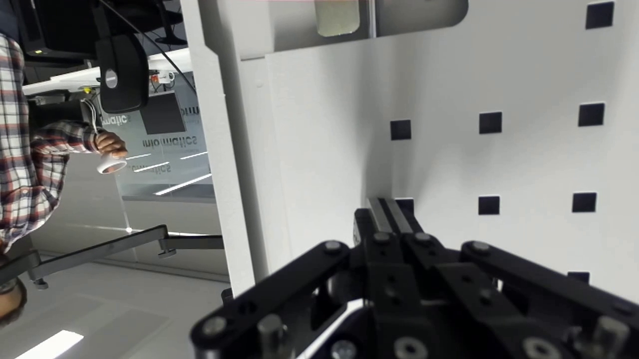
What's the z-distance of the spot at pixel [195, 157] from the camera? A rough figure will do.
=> About 372 centimeters.
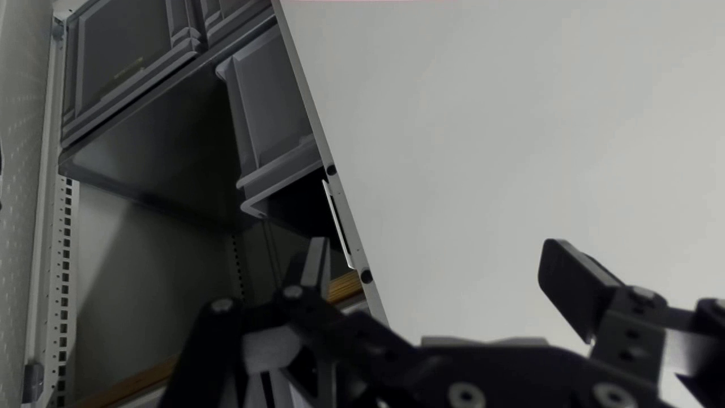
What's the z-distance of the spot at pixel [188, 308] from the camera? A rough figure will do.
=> About 104 centimeters.
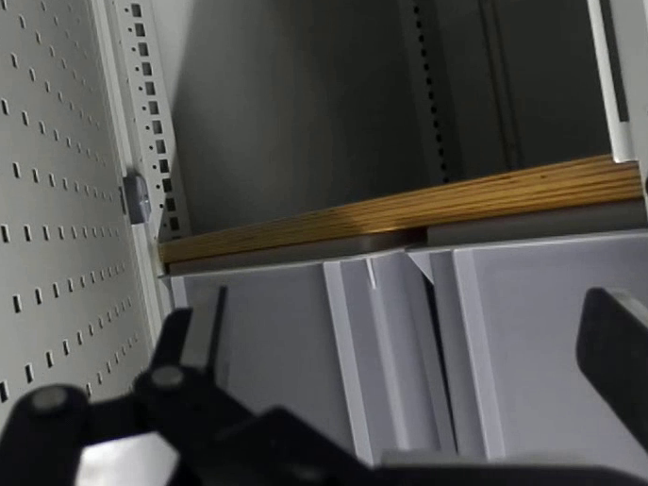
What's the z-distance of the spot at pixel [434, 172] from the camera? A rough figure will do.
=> About 117 centimeters.
